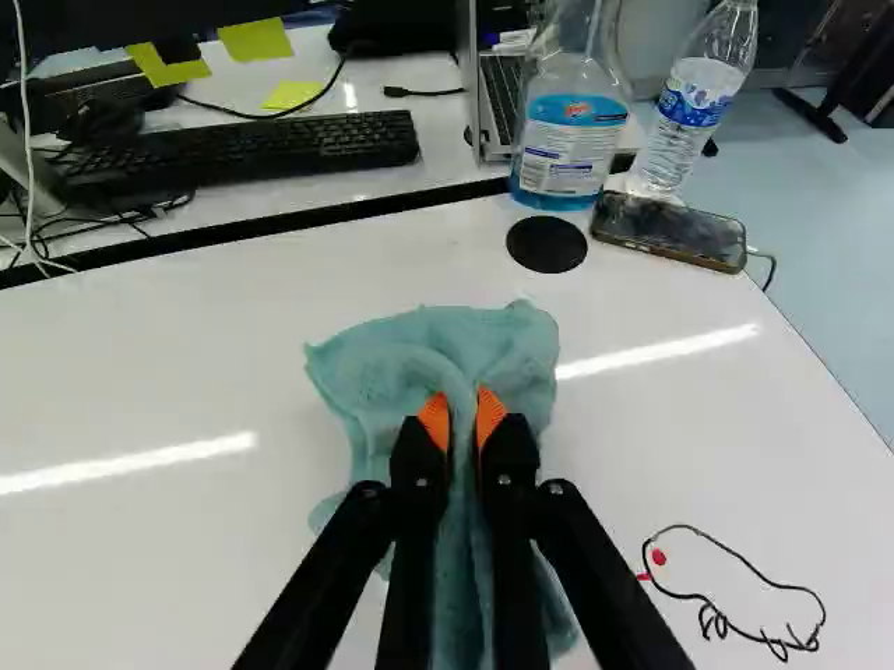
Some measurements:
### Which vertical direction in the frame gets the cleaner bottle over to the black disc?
Down

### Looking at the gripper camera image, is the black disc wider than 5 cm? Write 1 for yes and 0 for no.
1

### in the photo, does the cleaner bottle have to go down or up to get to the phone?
Down

